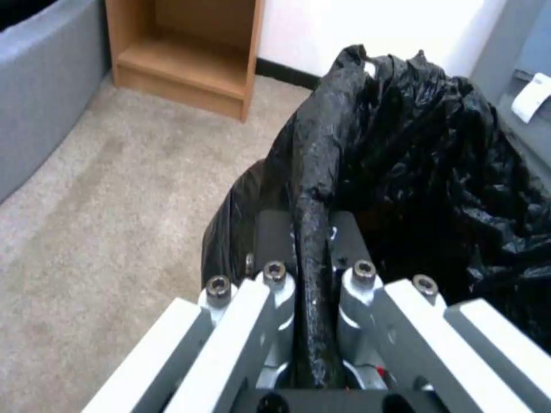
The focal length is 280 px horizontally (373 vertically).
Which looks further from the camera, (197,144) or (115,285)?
(197,144)

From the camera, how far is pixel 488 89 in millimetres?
979

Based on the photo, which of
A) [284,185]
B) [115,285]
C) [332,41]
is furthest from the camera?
[332,41]

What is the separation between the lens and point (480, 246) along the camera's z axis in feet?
0.72

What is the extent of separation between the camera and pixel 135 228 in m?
0.54

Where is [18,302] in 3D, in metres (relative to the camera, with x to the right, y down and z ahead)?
(-0.384, 0.110, 0.415)

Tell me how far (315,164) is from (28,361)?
46.9cm

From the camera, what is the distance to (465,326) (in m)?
0.07

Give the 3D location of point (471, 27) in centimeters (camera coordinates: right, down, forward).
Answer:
(71.5, -48.2, 100.9)

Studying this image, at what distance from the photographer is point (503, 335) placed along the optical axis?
66 mm

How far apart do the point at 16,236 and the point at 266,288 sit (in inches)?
23.35

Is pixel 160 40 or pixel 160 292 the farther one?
pixel 160 40

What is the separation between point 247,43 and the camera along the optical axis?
103.6 centimetres

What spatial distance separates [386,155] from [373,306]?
0.424 feet

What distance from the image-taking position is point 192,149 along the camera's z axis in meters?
0.73

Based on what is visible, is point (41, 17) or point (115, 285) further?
point (41, 17)

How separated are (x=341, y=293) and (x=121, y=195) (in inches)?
23.88

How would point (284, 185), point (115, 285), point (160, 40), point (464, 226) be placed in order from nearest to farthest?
point (284, 185) < point (464, 226) < point (115, 285) < point (160, 40)

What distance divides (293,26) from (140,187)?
2.370 feet

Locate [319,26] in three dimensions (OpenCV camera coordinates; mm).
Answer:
(166, -491, 1025)

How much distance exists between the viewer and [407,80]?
0.576ft

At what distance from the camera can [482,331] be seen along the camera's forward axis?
67mm

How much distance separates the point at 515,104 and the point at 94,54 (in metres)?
1.17
